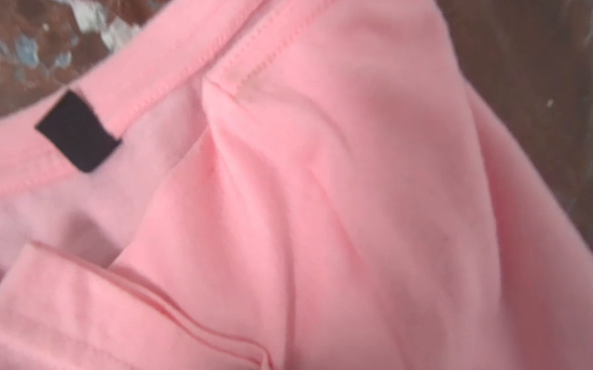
Question: Estimate how far from the lens point column 83, row 111 is. Give it in inches. Roughly is fine.
Answer: 4 inches.

Question: Estimate how far from the lens point column 364, row 83 is. Give it in inches. Roughly is fine.
Answer: 4 inches.

Question: Estimate how far from the lens point column 560, row 220 is. Give it in inches. Roughly is fine.
Answer: 4 inches.

Question: Estimate how far from the lens point column 232, row 127 is. Give it in inches. Roughly is fine.
Answer: 4 inches.

Question: Estimate how far from the lens point column 590, row 58 is. Give it in inches. Roughly is fine.
Answer: 5 inches.

Question: Estimate how far from the lens point column 398, row 173 is. Give it in inches. Roughly is fine.
Answer: 4 inches.

Question: Report the depth value at point column 357, row 293. Give it in inches. Roughly is fine.
Answer: 4 inches.

Question: Distance of point column 590, row 58 relative to point column 232, row 127, in inches? Roughly is fine.
Answer: 5 inches.

